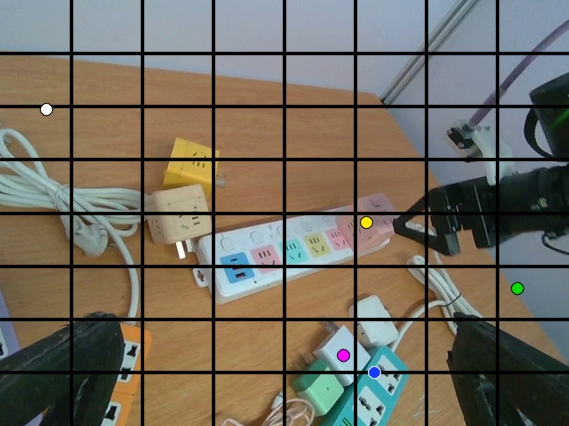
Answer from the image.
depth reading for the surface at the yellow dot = 0.47 metres.
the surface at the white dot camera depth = 0.45 metres.
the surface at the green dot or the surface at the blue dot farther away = The surface at the green dot.
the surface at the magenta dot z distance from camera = 0.40 metres.
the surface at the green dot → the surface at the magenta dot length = 0.52 metres.
